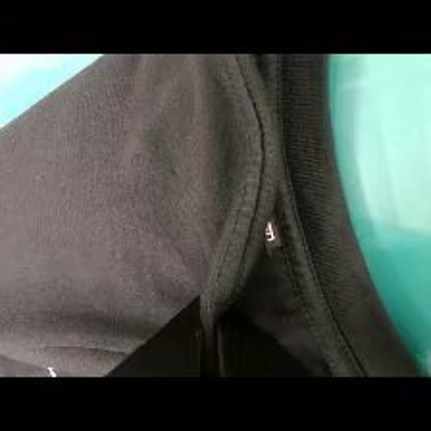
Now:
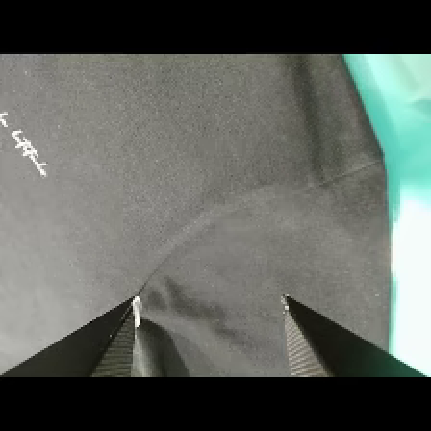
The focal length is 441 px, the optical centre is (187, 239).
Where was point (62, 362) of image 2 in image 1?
on the gripper
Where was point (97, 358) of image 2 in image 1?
on the gripper
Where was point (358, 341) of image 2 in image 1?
on the gripper
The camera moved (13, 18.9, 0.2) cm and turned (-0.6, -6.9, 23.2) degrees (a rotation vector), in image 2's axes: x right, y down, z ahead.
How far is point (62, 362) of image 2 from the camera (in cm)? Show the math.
Same point in image 1: it moves with the camera, so can't triangulate
Depth ~ 11.2 cm
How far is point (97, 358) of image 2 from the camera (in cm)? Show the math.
Same point in image 1: it moves with the camera, so can't triangulate
Depth ~ 12.1 cm
